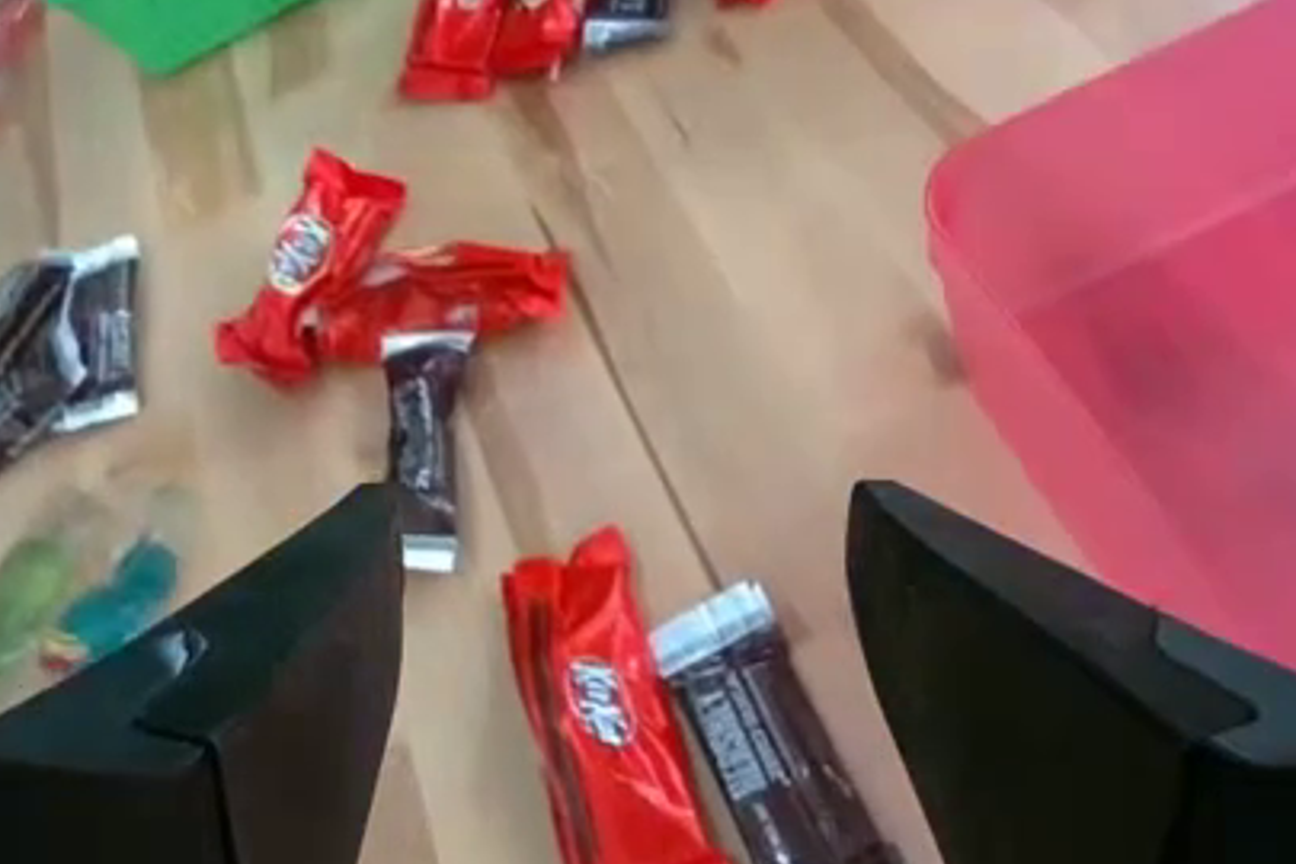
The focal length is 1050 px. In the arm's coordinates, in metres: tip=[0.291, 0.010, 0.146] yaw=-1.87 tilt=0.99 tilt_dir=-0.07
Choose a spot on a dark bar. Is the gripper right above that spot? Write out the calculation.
Dark bar: pixel (769, 750)
Going straight down, the gripper lands at: (823, 802)
Offset right in the image ≈ -0.010 m
Offset up in the image ≈ 0.012 m
Image right, in the arm's axes = (cos(yaw), sin(yaw)) = (cos(-1.87), sin(-1.87)) = (-0.295, -0.956)
Image up, in the arm's axes = (-sin(yaw), cos(yaw)) = (0.956, -0.295)
Move = offset right × image right + offset up × image up = -0.010 × (-0.295, -0.956) + 0.012 × (0.956, -0.295) = (0.014, 0.006) m
New position = tip + move = (0.291, 0.010) + (0.014, 0.006) = (0.305, 0.016) m
Distance to move = √(0.014² + 0.006²) = 0.015 m
Lined up (within 0.02 m)? 0.015 < 0.02, so yes
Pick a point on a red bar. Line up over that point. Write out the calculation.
Red bar: pixel (609, 721)
Going straight down, the gripper lands at: (823, 802)
Offset right in the image ≈ -0.044 m
Offset up in the image ≈ 0.019 m
Image right, in the arm's axes = (cos(yaw), sin(yaw)) = (cos(-1.87), sin(-1.87)) = (-0.295, -0.956)
Image up, in the arm's axes = (-sin(yaw), cos(yaw)) = (0.956, -0.295)
Move = offset right × image right + offset up × image up = -0.044 × (-0.295, -0.956) + 0.019 × (0.956, -0.295) = (0.031, 0.036) m
New position = tip + move = (0.291, 0.010) + (0.031, 0.036) = (0.322, 0.046) m
Distance to move = √(0.031² + 0.036²) = 0.048 m
Lined up already (within 0.02 m)? 0.048 ≥ 0.02, so no
